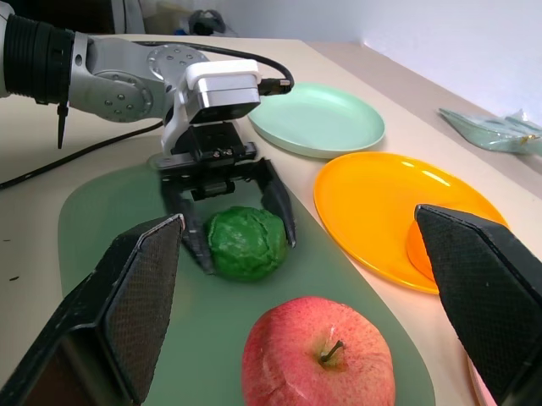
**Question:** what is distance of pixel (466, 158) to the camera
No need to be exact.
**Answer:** approx. 19 in

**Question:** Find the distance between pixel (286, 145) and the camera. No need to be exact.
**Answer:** approx. 16 in

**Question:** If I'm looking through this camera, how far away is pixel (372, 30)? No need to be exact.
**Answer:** approx. 32 in

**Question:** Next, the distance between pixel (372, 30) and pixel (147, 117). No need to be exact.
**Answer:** approx. 28 in

